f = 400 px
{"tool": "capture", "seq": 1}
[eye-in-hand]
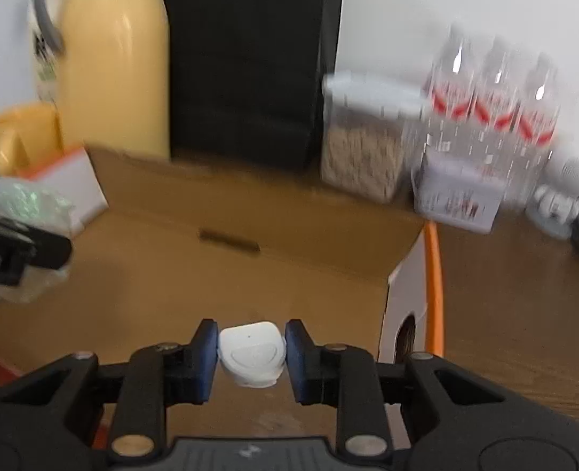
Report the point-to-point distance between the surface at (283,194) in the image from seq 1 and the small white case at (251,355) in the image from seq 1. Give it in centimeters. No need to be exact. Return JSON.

{"value_cm": 21}

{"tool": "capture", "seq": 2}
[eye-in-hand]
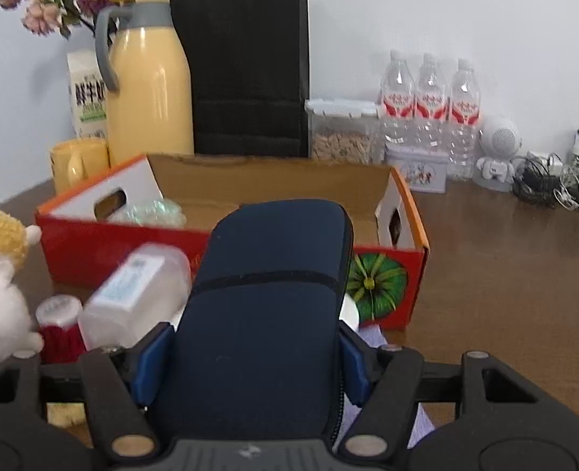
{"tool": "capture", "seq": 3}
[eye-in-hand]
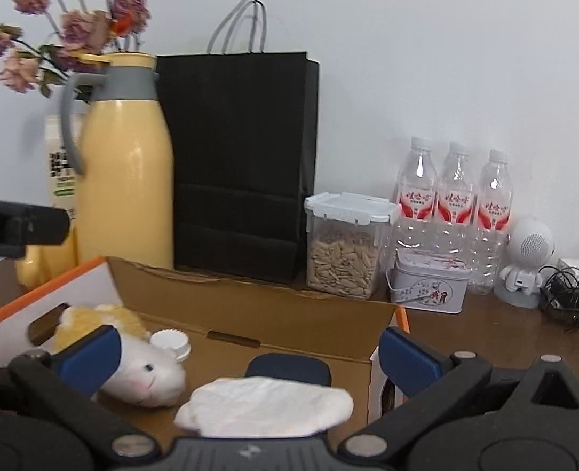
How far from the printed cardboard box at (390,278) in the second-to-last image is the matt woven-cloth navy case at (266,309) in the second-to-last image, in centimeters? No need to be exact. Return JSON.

{"value_cm": 17}

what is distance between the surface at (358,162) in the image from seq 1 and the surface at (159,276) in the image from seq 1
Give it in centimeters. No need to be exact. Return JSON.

{"value_cm": 27}

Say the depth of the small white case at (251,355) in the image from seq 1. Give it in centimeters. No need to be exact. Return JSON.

{"value_cm": 13}

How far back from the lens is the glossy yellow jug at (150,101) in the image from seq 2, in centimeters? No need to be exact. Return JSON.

{"value_cm": 54}

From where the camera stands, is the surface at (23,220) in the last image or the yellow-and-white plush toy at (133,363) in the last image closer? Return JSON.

{"value": "surface at (23,220) in the last image"}

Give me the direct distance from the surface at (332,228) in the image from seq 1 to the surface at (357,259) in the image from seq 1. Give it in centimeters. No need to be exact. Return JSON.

{"value_cm": 4}

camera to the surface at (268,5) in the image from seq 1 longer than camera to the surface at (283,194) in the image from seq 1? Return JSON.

{"value": true}

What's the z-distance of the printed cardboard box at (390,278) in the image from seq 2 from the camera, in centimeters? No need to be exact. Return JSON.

{"value_cm": 28}

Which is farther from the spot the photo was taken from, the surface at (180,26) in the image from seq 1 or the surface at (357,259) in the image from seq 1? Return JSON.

{"value": "surface at (180,26) in the image from seq 1"}

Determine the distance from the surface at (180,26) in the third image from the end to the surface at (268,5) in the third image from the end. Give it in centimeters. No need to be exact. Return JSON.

{"value_cm": 13}

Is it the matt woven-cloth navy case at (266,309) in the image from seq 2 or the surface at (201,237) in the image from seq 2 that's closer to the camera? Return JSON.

{"value": "matt woven-cloth navy case at (266,309) in the image from seq 2"}

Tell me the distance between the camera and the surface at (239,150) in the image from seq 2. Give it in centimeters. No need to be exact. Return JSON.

{"value_cm": 69}

